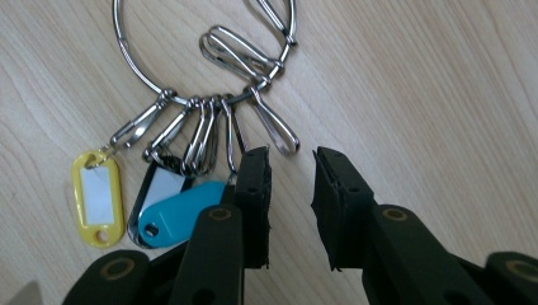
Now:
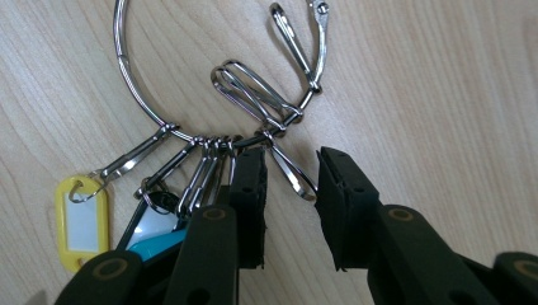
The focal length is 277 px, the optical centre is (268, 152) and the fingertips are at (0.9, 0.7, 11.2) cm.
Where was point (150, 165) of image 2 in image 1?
[153, 133]
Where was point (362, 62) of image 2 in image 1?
[330, 17]
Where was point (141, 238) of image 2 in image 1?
[152, 202]
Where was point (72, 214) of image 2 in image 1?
[88, 189]
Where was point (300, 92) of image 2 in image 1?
[278, 48]
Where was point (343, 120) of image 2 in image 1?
[321, 69]
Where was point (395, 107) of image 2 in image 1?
[366, 51]
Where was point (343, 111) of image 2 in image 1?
[320, 61]
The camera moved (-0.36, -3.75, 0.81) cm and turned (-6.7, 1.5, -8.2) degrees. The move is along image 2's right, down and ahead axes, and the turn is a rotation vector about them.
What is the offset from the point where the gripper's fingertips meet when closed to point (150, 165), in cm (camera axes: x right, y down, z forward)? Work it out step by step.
Match in image 1: (153, 133)
Lens distortion: small
Without the rotation = (153, 133) rotated by (6.7, -1.5, 8.2) degrees = (149, 82)
Parallax in y = 82 - 165 = -83 px
Pixels from centre = 82 - 152 = -70 px
Depth = (focal length * move down - pixels from centre * move ahead) / parallax = (277 * (-3.75) - (-70) * 0.81) / (-83) = (-1038.75 - (-56.7)) / (-83) = -982.05 / (-83) = 11.8 cm
Right of the camera = (x - centre x) * depth / focal length = (150 - 268) * 11.8 / 277 = -5.0 cm
Down from the camera = (y - centre y) * depth / focal length = (165 - 152) * 11.8 / 277 = 0.6 cm
From the fingertips = (right, down, depth) - fingertips = (-5.0, 0.6, 11.8) - (0.9, 0.7, 11.2) = (-5.9, -0.1, 0.6) cm
Between the fingers? no
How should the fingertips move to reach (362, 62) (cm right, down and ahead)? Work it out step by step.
Match in image 1: (330, 17)
Lens distortion: small
Without the rotation = (330, 17) rotated by (6.7, -1.5, 8.2) degrees = (348, -14)
Parallax in y = -14 - 62 = -76 px
Pixels from centre = -14 - 152 = -166 px
Depth = (focal length * move down - pixels from centre * move ahead) / parallax = (277 * (-3.75) - (-166) * 0.81) / (-76) = (-1038.75 - (-134.46)) / (-76) = -904.29 / (-76) = 11.9 cm
Right of the camera = (x - centre x) * depth / focal length = (362 - 268) * 11.9 / 277 = 4.0 cm
Down from the camera = (y - centre y) * depth / focal length = (62 - 152) * 11.9 / 277 = -3.9 cm
From the fingertips = (right, down, depth) - fingertips = (4.0, -3.9, 11.9) - (0.9, 0.7, 11.2) = (3.1, -4.6, 0.7) cm
Between the fingers? no
